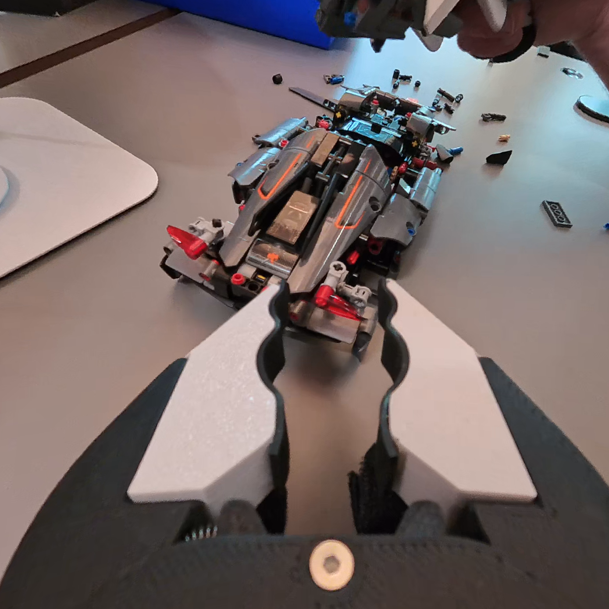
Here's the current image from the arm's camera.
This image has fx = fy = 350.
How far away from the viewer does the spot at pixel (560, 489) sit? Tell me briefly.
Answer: Approximately 5.7 centimeters.
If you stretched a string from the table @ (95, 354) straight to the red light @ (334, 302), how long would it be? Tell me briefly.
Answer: Looks like 12.6 centimeters.
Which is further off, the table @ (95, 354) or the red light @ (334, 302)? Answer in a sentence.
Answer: The table is more distant.
